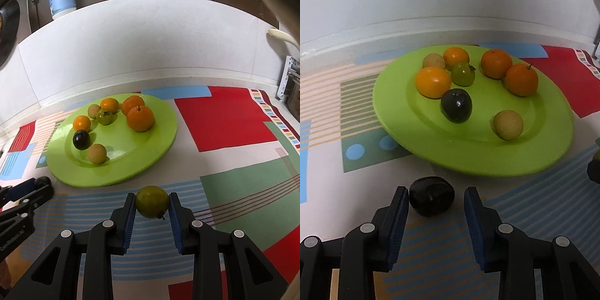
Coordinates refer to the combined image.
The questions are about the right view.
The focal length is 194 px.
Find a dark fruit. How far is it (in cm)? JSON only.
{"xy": [456, 105], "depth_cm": 16.1}
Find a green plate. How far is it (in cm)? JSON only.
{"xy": [549, 149], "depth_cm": 14.5}
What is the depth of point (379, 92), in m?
0.18
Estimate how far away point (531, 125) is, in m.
0.18
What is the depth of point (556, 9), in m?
0.28
